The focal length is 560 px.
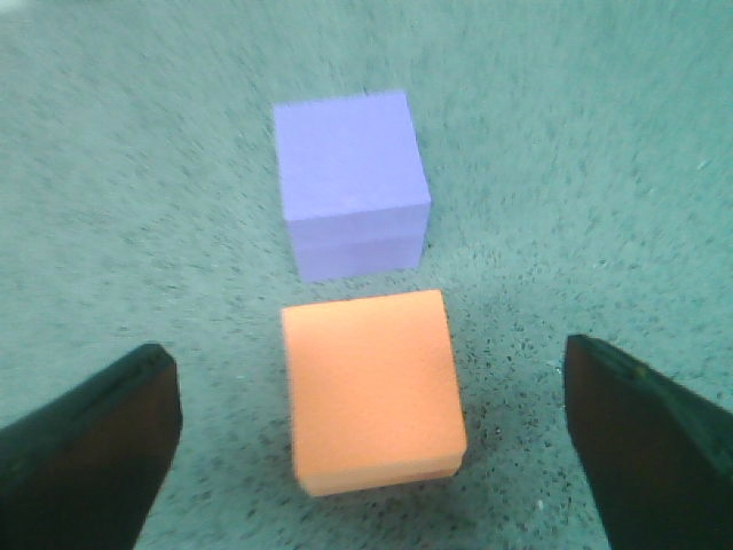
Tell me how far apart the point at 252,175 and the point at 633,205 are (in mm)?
205

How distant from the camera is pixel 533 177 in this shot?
308mm

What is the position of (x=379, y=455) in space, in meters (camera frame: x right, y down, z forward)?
(0.004, 0.067, 0.182)

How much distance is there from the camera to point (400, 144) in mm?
243

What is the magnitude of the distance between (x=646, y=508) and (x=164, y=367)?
7.8 cm

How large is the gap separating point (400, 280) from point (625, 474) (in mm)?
196

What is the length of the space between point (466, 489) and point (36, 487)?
200mm

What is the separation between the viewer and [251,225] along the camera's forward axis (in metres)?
0.295

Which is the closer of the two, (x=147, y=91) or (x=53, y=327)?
(x=53, y=327)

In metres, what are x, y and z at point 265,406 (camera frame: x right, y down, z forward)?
(-0.045, 0.069, 0.250)

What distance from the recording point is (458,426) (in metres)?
0.186

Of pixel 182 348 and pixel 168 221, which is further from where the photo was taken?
pixel 168 221

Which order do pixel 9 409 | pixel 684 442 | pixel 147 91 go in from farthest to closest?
pixel 147 91 > pixel 9 409 > pixel 684 442

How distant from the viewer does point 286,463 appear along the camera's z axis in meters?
0.238

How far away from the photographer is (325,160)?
0.240 m

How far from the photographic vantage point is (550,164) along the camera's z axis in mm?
312

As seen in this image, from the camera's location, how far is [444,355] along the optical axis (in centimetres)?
19.7

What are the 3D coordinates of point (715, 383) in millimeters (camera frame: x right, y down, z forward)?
(156, 60, 254)

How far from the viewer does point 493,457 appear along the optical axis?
24.0cm

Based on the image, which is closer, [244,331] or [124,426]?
[124,426]

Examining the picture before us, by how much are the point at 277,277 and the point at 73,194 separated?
4.88 inches

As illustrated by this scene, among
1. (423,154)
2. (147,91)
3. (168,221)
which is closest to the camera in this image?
(168,221)

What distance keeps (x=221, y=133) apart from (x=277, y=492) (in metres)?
0.196
